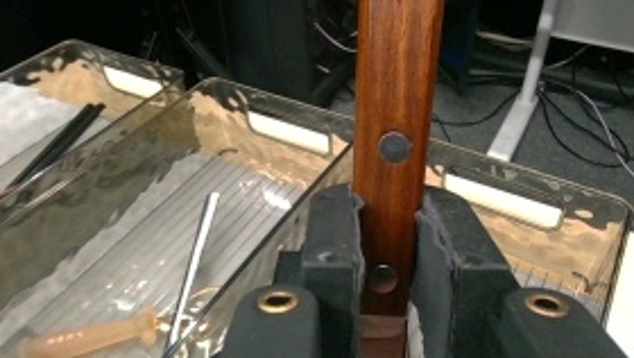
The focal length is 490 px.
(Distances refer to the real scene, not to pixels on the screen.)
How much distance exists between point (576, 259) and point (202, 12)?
139.9cm

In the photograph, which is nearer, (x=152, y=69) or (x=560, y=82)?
(x=152, y=69)

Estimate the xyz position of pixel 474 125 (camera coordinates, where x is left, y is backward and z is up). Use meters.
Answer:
(-0.503, -1.558, 0.170)

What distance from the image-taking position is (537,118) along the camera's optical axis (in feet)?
5.116

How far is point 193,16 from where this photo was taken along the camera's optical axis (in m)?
1.524

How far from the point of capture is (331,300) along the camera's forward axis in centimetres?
7.2

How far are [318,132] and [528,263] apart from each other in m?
0.185

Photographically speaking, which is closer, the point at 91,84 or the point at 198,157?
the point at 198,157

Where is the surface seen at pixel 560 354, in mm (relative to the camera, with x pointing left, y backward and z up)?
(-29, -57, -21)

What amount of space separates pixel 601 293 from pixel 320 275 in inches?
10.12

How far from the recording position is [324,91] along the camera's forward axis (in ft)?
5.207

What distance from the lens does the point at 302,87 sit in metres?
1.573

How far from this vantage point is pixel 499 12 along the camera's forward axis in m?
1.739

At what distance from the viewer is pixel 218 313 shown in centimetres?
25.8

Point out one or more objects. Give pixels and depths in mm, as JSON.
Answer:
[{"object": "wooden-handled knife", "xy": [401, 87], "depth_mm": 83}]

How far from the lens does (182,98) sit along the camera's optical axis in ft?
1.351

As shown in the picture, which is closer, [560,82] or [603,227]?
[603,227]

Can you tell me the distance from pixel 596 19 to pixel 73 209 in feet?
5.166
